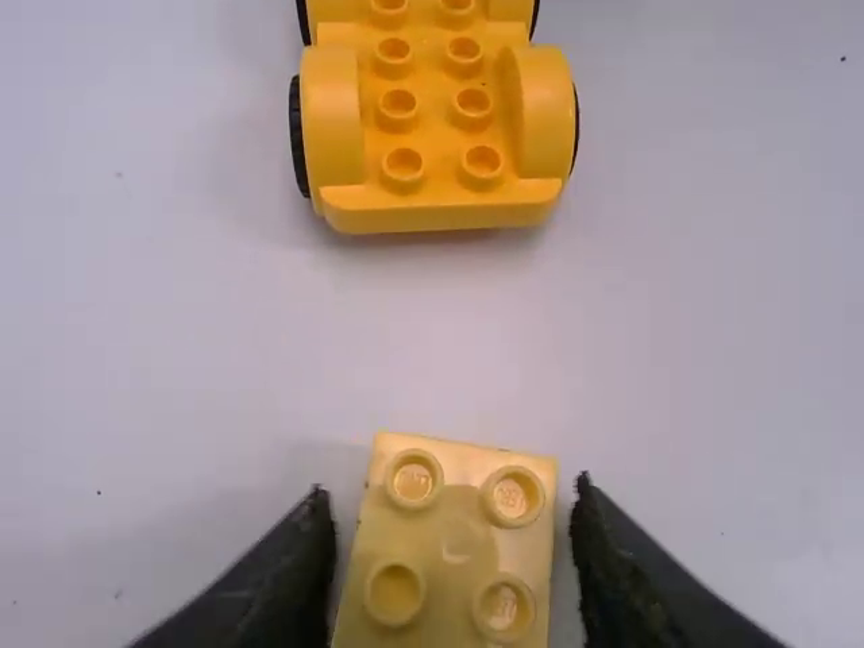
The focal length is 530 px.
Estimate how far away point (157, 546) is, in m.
0.097
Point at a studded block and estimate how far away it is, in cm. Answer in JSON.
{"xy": [459, 554], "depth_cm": 8.2}
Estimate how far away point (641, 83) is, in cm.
15.4
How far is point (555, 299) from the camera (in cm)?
12.4
